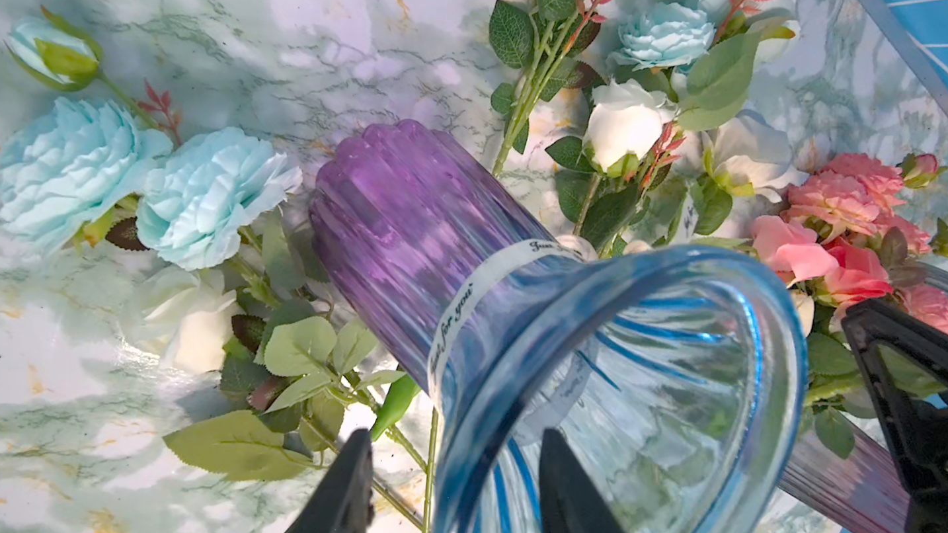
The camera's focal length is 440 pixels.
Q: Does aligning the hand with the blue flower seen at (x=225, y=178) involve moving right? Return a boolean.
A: False
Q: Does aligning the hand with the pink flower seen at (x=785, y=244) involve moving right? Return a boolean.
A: True
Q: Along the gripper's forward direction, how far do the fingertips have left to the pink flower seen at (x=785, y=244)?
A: 0.283 metres
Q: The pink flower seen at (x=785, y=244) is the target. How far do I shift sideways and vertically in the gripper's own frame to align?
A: 0.308 metres right, then 0.127 metres down
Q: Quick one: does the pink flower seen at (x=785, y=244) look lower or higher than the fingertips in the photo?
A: Higher
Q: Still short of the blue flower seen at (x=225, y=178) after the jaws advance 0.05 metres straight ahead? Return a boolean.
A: True
